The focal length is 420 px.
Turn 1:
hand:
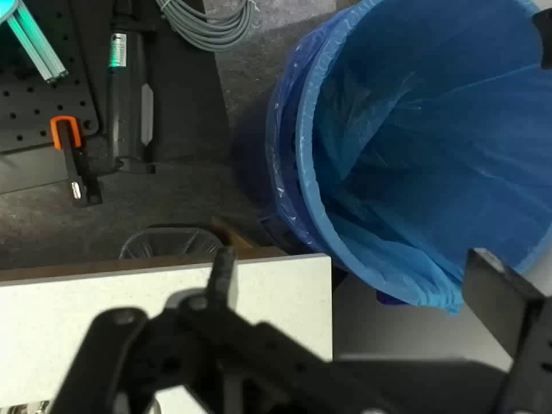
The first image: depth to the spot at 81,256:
141.3 cm
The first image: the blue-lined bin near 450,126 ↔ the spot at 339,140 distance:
29.6 cm
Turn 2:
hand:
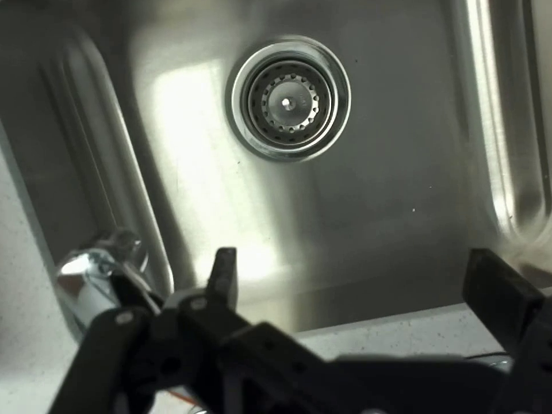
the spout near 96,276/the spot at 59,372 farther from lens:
the spot at 59,372
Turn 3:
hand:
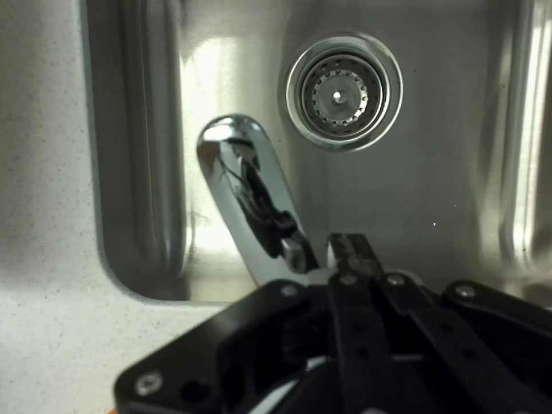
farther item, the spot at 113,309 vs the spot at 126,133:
the spot at 126,133
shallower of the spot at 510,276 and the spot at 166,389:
the spot at 166,389
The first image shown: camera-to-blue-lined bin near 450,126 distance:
103.0 cm
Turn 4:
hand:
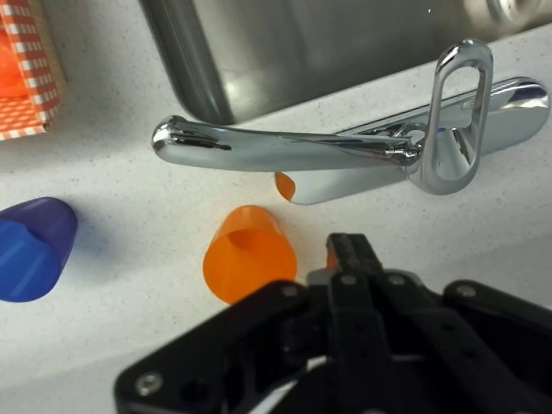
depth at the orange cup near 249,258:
37.3 cm
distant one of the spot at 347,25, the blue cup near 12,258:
the spot at 347,25
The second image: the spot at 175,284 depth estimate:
44.2 cm
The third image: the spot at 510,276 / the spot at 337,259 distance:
34.4 cm
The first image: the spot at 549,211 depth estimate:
80.0 cm
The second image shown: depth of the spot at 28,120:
32.3 cm
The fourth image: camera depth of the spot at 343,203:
41.9 cm
